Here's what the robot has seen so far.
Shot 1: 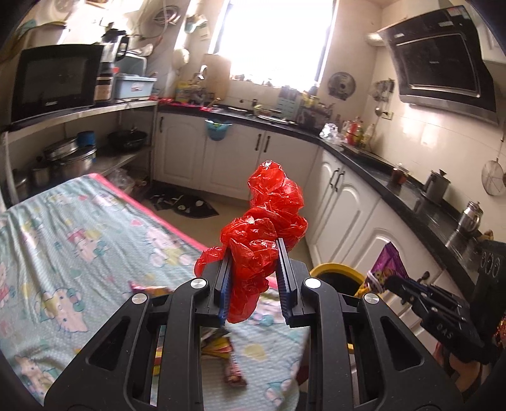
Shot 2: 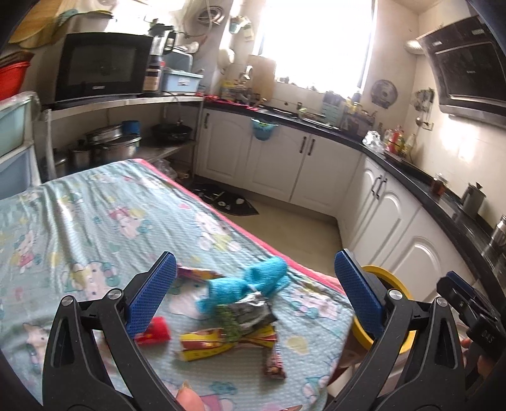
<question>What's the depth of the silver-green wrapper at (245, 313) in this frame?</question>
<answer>8.2 in or so.</answer>
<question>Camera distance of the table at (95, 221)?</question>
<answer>I'd say 12.3 in.</answer>
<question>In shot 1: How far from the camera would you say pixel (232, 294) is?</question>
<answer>Roughly 3.9 in.</answer>
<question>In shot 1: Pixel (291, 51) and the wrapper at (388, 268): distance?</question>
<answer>~83.1 in</answer>
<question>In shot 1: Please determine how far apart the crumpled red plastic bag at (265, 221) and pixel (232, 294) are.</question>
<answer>My estimate is 1.9 in.</answer>
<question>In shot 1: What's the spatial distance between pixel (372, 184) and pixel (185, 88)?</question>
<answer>It's about 67.2 in.</answer>
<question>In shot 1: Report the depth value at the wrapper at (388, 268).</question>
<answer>About 6.4 in from the camera.</answer>
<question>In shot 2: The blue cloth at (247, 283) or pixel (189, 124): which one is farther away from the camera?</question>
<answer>Pixel (189, 124), by depth.</answer>
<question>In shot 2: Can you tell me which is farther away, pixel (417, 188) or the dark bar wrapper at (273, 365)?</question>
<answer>I'd go with pixel (417, 188).</answer>
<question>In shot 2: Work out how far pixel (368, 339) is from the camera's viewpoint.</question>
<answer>10.0 in.</answer>
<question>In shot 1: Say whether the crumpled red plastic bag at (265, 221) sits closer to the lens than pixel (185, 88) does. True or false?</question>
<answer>True</answer>
